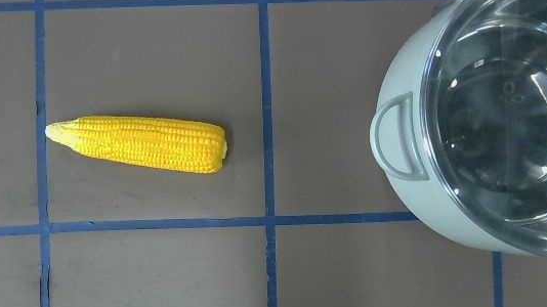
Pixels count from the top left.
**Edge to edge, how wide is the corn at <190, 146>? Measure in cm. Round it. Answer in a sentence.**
Side to side, the width of the corn at <190, 146> is about 5 centimeters.

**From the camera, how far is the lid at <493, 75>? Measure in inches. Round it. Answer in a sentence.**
From the viewpoint of this photo, the lid at <493, 75> is 18 inches away.

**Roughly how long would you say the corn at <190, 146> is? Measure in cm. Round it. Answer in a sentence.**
The real-world length of the corn at <190, 146> comes to approximately 18 centimeters.

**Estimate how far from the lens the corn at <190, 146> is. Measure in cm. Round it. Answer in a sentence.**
The depth of the corn at <190, 146> is 46 centimeters.

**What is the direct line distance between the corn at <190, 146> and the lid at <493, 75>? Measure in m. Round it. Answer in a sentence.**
The distance separating the corn at <190, 146> and the lid at <493, 75> is roughly 0.30 meters.

